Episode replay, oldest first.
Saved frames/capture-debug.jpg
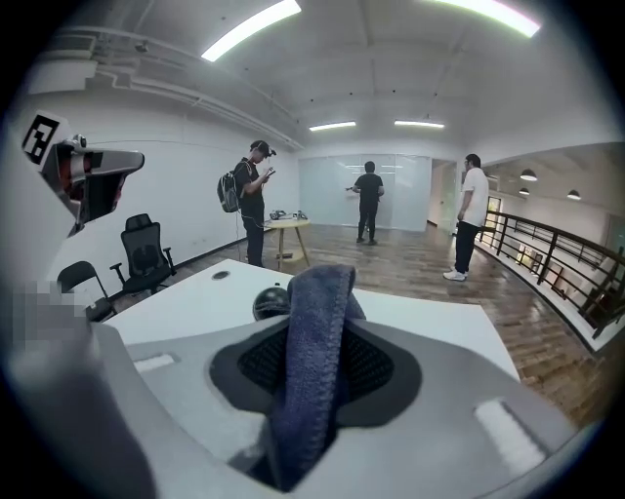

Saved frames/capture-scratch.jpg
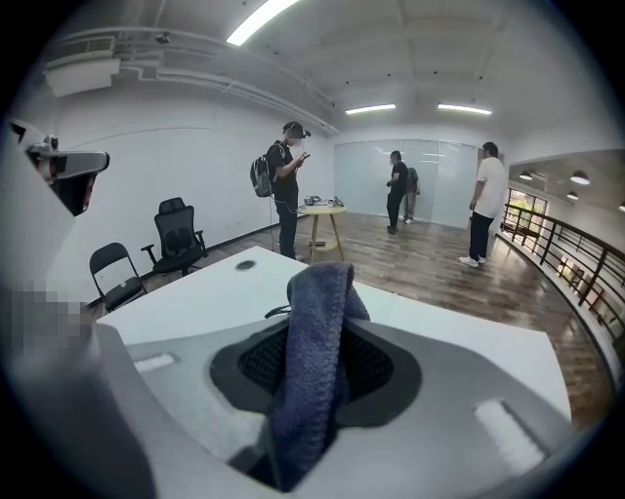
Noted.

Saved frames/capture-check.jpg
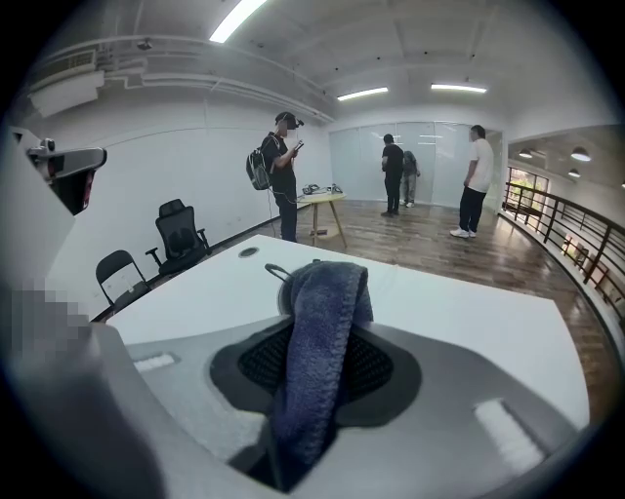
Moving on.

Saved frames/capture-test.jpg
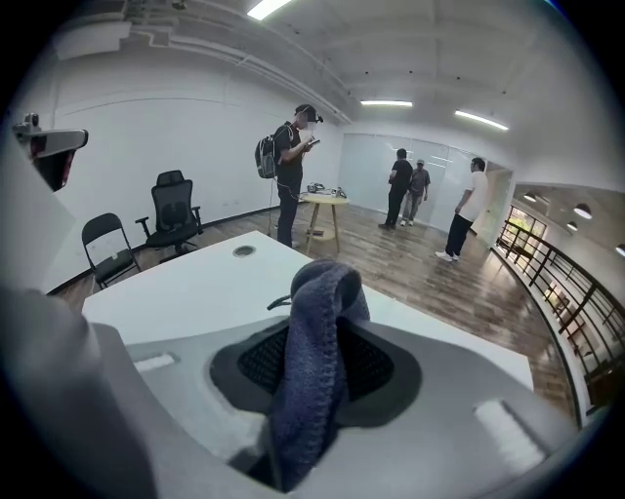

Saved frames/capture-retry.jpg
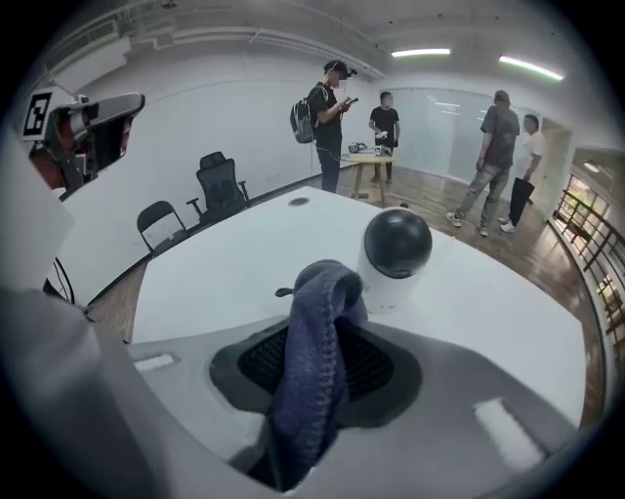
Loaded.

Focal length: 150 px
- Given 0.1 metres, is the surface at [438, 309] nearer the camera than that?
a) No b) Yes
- a) No
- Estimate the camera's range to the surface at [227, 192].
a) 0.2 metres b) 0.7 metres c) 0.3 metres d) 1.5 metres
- d) 1.5 metres
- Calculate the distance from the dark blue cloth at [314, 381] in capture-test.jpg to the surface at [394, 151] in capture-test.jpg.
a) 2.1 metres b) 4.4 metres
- b) 4.4 metres
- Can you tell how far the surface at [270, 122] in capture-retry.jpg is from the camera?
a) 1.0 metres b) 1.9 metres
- b) 1.9 metres
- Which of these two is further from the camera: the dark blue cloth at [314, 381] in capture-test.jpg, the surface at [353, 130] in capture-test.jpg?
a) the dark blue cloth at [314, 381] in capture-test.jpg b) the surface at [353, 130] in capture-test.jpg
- b) the surface at [353, 130] in capture-test.jpg
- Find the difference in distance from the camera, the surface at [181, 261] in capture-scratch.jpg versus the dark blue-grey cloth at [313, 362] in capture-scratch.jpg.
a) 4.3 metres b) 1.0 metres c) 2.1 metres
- b) 1.0 metres
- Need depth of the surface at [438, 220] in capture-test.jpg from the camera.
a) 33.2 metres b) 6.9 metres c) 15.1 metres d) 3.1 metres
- d) 3.1 metres
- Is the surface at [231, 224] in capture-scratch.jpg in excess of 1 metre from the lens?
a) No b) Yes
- b) Yes
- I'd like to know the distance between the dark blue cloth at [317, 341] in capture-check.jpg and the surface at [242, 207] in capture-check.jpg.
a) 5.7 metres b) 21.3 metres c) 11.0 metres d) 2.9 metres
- d) 2.9 metres
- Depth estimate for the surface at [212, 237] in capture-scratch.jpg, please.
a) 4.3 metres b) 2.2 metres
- b) 2.2 metres
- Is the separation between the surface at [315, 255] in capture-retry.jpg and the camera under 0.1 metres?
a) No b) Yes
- a) No
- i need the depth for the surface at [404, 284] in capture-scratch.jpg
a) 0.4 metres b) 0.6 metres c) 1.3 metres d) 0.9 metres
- c) 1.3 metres
